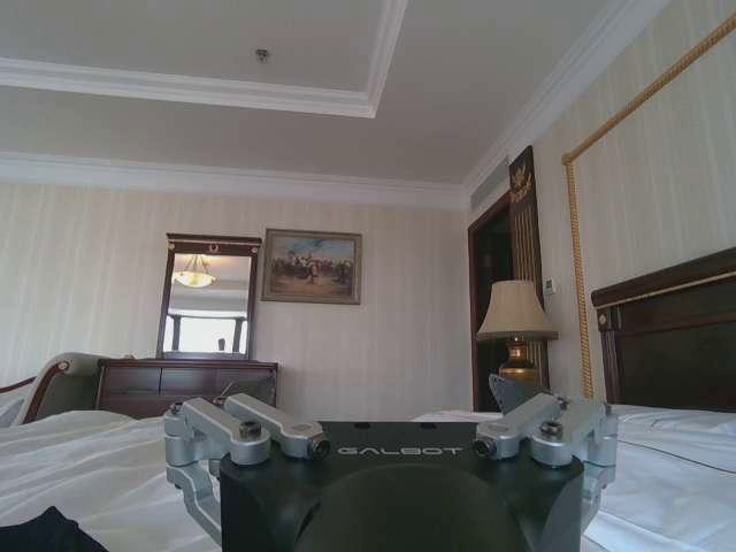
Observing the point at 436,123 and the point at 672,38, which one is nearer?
the point at 672,38

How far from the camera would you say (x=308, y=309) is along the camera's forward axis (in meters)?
3.595

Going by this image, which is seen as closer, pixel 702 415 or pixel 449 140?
pixel 702 415

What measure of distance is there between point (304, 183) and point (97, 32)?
5.808 feet

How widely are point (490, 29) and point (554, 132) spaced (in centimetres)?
71.3

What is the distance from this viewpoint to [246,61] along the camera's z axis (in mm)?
2638

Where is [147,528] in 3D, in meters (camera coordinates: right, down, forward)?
(-0.217, 0.251, 0.449)

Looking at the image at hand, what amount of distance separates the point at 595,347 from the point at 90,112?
3325 mm

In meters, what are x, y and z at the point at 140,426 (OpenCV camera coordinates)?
(-0.619, 0.408, 1.243)

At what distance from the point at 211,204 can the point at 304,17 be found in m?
1.810

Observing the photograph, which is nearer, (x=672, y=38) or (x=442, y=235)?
(x=672, y=38)

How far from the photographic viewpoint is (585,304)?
2.207 m

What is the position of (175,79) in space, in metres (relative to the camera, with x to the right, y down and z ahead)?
(-1.167, -1.238, 2.773)

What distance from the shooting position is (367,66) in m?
2.676

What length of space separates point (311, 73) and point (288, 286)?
1.605 meters

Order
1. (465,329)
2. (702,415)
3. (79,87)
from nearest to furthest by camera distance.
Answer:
(702,415) → (79,87) → (465,329)

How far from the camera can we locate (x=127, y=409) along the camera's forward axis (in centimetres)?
282.8

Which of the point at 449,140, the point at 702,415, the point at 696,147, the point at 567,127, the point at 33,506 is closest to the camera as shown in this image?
the point at 33,506

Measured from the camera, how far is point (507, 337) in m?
2.444

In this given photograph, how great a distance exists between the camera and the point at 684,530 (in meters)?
0.352

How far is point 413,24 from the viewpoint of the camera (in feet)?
7.284

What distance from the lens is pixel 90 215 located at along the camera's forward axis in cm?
352.5

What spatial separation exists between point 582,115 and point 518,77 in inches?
18.99
